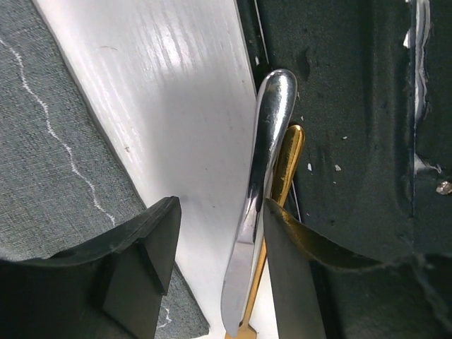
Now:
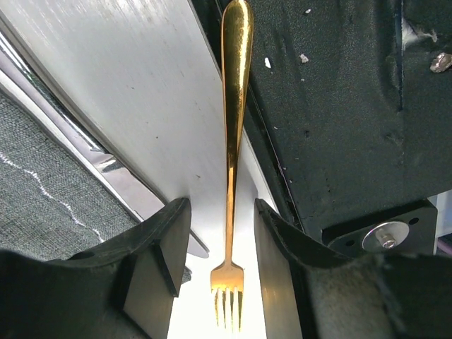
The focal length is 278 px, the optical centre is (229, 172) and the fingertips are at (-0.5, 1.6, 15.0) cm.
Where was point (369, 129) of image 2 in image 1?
[385, 228]
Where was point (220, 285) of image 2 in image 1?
out of view
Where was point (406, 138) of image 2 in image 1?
[416, 240]
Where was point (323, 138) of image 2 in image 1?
[345, 228]
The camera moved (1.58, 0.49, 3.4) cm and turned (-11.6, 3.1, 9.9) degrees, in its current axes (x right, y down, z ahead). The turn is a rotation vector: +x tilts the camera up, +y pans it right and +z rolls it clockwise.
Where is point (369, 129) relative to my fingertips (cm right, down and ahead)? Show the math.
Same point in image 1: (385, 228)
Lens distortion: small
Corrected for the turn = (385, 228) rotated by (11.6, -3.1, -9.9) degrees = (367, 145)
Disparity in y = 145 - 129 = 16 px
Pixels from centre = 145 - 172 = -27 px
Depth = (focal length × move down - pixels from centre × move ahead) / disparity = (278 × 0.49 - (-27) × 3.4) / 16 = (136.22 - (-91.8)) / 16 = 228.02 / 16 = 14.3 cm
Right of the camera ≈ 7.4 cm
Down from the camera ≈ -2.2 cm
Offset = (right, down, depth) - fingertips = (7.4, -2.2, 14.3) - (-0.5, 1.6, 15.0) = (7.9, -3.8, -0.7) cm
If I closed now, would that point be between the fingertips? no
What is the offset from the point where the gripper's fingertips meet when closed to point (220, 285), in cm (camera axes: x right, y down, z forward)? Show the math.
Same point in image 1: out of view, so can't triangulate
Depth by eye ≈ 19.4 cm
Right of the camera = (x - centre x) × depth / focal length = (220 - 229) × 19.4 / 278 = -0.6 cm
Down from the camera = (y - centre y) × depth / focal length = (285 - 172) × 19.4 / 278 = 7.9 cm
Offset = (right, down, depth) - fingertips = (-0.6, 7.9, 19.4) - (-0.5, 1.6, 15.0) = (-0.1, 6.3, 4.4) cm
If I closed now, would that point be between the fingertips? no
